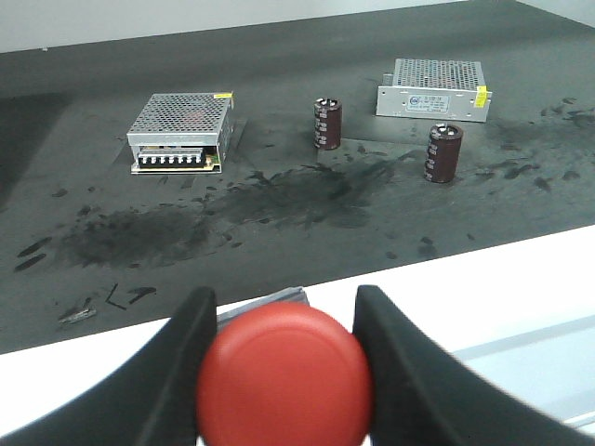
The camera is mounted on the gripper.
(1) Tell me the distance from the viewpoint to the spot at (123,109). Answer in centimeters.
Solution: Roughly 62.9 centimeters from the viewpoint.
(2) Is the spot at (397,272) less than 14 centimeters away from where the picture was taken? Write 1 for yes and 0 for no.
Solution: 0
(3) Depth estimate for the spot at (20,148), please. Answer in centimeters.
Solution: 55.0 centimeters from the camera.
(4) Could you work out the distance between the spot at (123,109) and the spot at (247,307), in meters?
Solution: They're about 0.444 meters apart.
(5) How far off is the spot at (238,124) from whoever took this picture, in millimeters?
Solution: Around 576 millimeters.
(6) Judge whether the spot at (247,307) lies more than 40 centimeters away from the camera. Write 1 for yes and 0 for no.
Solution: 0
